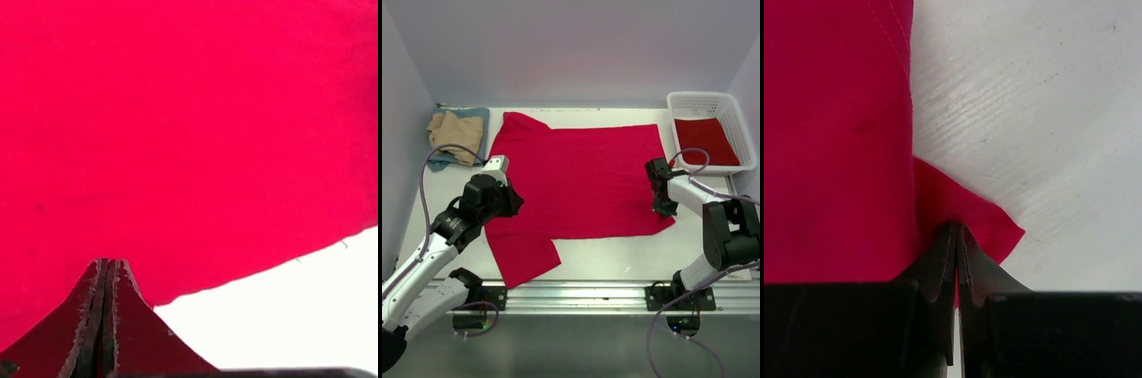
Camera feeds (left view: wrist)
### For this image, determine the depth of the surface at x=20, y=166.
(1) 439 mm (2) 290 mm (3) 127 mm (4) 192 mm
2

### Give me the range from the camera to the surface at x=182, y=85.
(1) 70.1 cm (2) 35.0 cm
2

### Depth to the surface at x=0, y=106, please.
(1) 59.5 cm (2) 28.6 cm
2

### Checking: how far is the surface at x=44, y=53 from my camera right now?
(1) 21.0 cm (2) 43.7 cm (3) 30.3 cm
3

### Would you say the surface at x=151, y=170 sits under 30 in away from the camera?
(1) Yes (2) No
1

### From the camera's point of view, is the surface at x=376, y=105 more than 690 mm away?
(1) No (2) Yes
1

